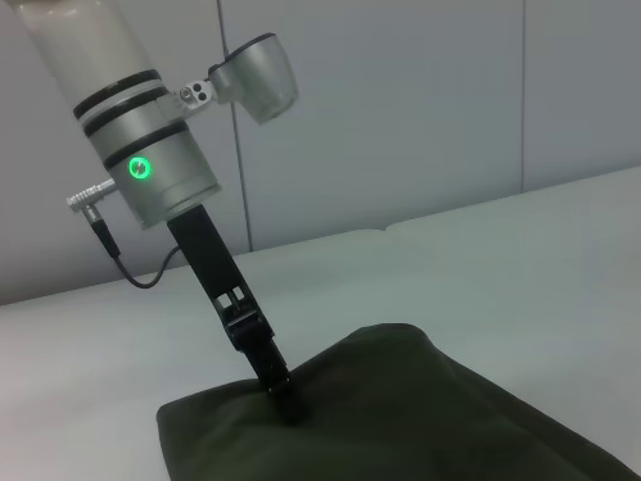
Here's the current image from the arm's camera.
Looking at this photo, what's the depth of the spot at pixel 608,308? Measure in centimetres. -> Looks like 66.1 cm.
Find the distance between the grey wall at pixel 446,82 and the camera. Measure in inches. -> Roughly 37.7 in from the viewpoint.
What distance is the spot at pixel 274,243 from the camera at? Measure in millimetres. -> 930 mm or so.
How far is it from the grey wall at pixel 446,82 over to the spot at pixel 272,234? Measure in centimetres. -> Best guess: 28.3 cm.
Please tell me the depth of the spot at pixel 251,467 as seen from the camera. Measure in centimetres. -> Approximately 48.0 cm.
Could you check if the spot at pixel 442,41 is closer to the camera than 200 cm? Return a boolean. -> True
